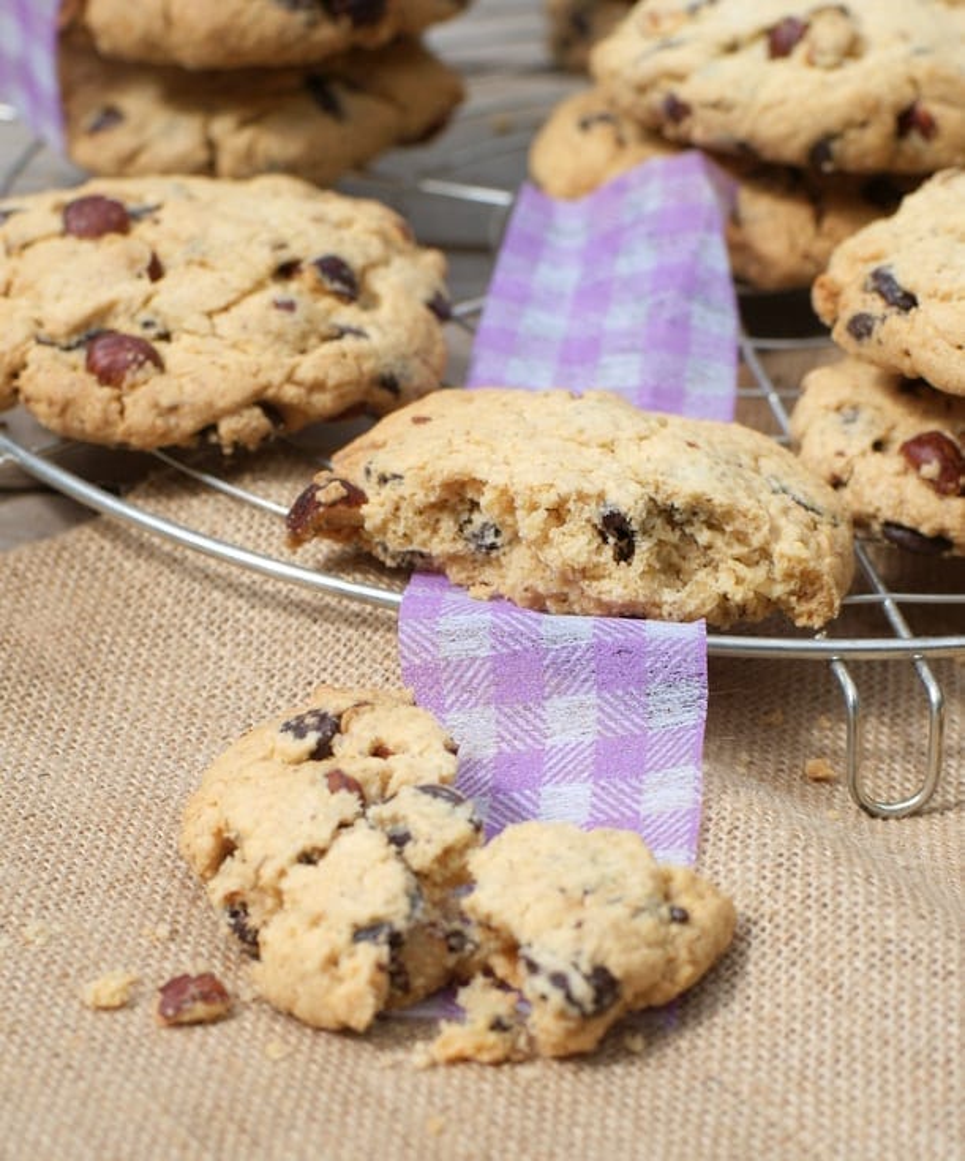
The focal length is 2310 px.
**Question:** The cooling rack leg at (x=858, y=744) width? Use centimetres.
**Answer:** approximately 1.4 cm

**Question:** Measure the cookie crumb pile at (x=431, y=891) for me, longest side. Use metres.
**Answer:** approximately 0.067 m

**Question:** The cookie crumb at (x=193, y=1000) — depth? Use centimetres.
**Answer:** approximately 28.9 cm

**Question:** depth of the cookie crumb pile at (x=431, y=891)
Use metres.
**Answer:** approximately 0.294 m

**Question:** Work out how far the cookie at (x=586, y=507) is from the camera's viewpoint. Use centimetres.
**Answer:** approximately 32.4 cm

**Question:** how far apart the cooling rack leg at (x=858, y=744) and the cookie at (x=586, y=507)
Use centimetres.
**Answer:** approximately 5.2 cm

